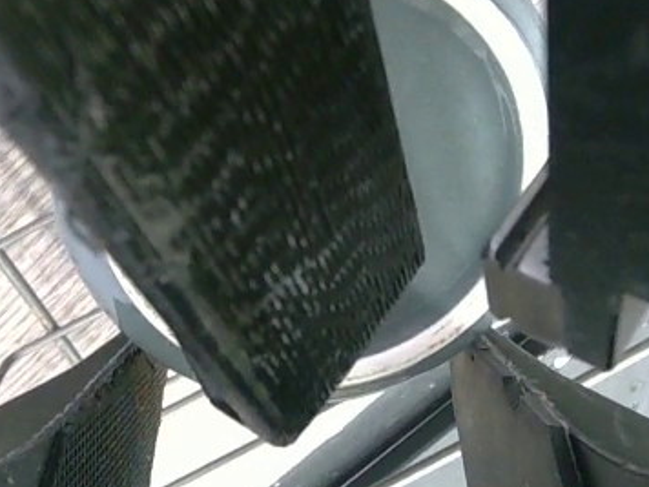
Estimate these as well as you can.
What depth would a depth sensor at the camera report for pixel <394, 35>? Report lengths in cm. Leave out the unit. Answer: 10.1
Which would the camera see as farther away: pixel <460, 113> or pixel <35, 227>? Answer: pixel <35, 227>
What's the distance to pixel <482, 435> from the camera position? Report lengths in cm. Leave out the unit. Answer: 12.1
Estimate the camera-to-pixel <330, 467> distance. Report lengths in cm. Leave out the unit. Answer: 28.1
